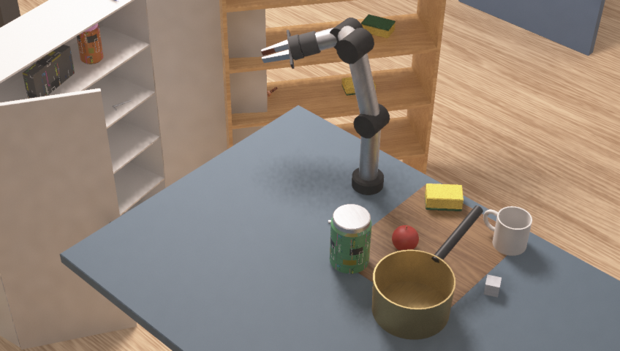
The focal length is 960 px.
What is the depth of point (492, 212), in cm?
217.3
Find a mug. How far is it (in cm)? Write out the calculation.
Position in the image: (509, 229)
Endpoints: (507, 207), (507, 254)
Size in the image = 254 − 207 = 47 px
Actual size ≈ 10.8 cm
Depth = focal length × actual size ÷ size in the image = 960 × 10.8 ÷ 47 = 220.6 cm
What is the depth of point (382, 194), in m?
2.32
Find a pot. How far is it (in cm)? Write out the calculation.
Position in the image: (417, 288)
Endpoints: (388, 255), (454, 276)
Size in the image = √((454 − 388)² + (276 − 255)²) = 69 px
Actual size ≈ 14.6 cm
Depth = focal length × actual size ÷ size in the image = 960 × 14.6 ÷ 69 = 203.1 cm
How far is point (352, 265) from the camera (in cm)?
208.9
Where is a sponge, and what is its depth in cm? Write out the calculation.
Position in the image: (444, 197)
Endpoints: (424, 196), (462, 198)
Size in the image = √((462 − 424)² + (198 − 196)²) = 38 px
Actual size ≈ 9.0 cm
Depth = focal length × actual size ÷ size in the image = 960 × 9.0 ÷ 38 = 227.4 cm
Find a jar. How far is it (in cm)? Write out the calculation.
Position in the image: (350, 238)
Endpoints: (349, 273), (352, 204)
Size in the image = √((352 − 349)² + (273 − 204)²) = 69 px
Actual size ≈ 15.3 cm
Depth = focal length × actual size ÷ size in the image = 960 × 15.3 ÷ 69 = 212.9 cm
